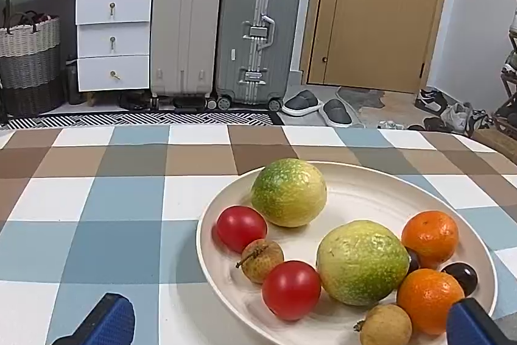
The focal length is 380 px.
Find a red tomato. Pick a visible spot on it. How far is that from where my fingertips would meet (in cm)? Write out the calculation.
Where the fingertips would meet: at (288, 286), depth ≈ 13.1 cm
Red tomato: at (291, 289), depth ≈ 18.5 cm
Ahead = object depth − fingertip depth = 18.5 − 13.1 = 5.4 cm
Right of the fingertips ≈ 0.1 cm
Down from the fingertips ≈ 1.6 cm
Distance = √(ahead² + right² + down²) = √(5.4² + 0.1² + 1.6²) = 5.6 cm
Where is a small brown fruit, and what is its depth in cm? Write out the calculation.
Location: (260, 256)
Edge pixels: (244, 274), (276, 242)
Size in pixels = √((276 − 244)² + (274 − 242)²) = 45 px
Real size ≈ 2.6 cm
Depth = focal length × real size ÷ size in pixels = 380 × 2.6 ÷ 45 = 22.0 cm
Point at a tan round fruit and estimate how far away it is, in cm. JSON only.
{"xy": [385, 330], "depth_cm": 17.3}
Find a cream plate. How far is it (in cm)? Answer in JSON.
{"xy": [358, 193], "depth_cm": 31.6}
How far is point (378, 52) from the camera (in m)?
2.247
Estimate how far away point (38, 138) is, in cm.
34.7
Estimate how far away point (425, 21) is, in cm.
219.8
